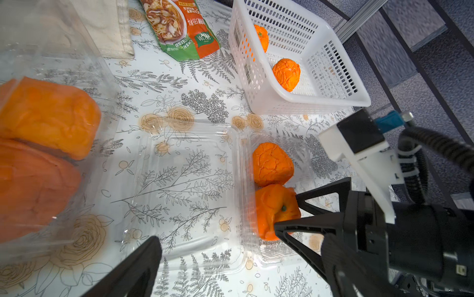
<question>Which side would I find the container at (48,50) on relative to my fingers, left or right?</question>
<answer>left</answer>
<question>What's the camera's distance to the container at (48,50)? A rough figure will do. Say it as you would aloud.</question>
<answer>two hundred three millimetres</answer>
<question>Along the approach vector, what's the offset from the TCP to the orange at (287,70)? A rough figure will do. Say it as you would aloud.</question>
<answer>three hundred seventeen millimetres</answer>
